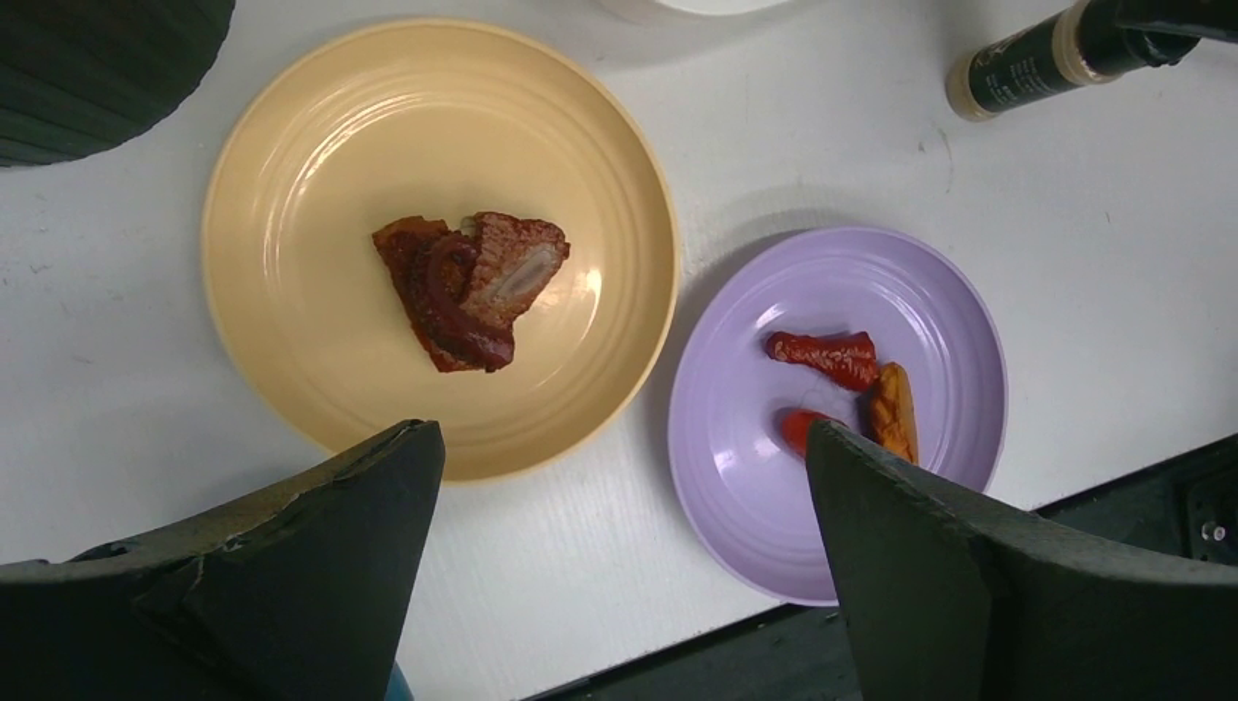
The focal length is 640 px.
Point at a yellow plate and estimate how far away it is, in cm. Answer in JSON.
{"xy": [431, 120], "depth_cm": 28.4}
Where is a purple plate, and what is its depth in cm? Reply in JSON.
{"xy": [844, 281], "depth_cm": 34.0}
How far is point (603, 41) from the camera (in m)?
0.304
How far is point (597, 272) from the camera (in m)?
0.310
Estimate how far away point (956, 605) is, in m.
0.081
